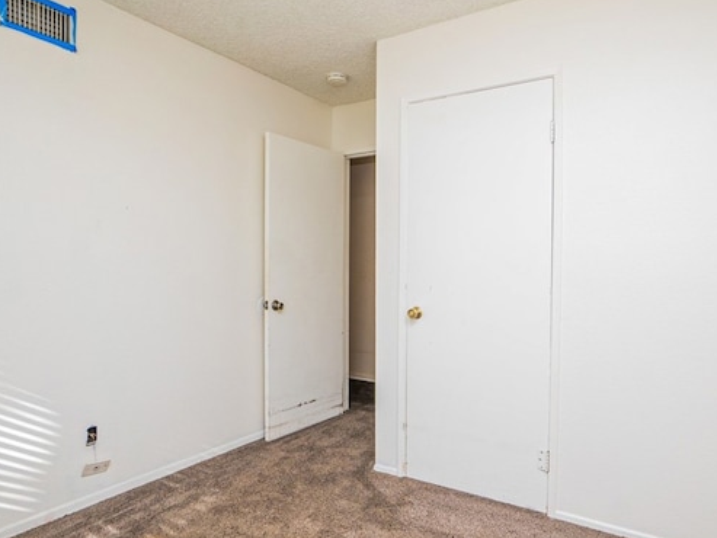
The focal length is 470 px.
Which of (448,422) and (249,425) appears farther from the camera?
(249,425)

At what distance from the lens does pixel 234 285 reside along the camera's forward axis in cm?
318

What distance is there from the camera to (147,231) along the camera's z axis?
8.81ft

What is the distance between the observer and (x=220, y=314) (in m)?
3.08

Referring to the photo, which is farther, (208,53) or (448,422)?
(208,53)

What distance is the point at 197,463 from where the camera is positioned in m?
2.90

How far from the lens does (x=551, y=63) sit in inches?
85.9

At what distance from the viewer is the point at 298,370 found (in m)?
3.44

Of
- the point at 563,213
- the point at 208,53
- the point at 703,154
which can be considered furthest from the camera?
the point at 208,53

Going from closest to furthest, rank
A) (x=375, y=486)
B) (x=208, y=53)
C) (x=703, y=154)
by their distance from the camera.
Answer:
(x=703, y=154) < (x=375, y=486) < (x=208, y=53)

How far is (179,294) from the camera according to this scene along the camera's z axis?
2.84m

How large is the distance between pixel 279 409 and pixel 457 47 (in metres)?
2.53

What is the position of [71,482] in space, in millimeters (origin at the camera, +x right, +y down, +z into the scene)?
(-1366, 1027, 2362)

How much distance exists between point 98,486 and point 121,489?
4.8 inches

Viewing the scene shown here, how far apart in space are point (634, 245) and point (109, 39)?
272 cm

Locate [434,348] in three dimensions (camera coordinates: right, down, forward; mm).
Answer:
(420, 436, 2537)

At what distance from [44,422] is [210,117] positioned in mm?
1873

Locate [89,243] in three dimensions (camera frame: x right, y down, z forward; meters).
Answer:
(-1.31, -0.12, 2.44)

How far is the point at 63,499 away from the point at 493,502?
2.08 m

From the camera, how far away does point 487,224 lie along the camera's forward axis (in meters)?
2.36

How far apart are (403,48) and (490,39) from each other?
52cm

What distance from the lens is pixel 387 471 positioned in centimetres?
267
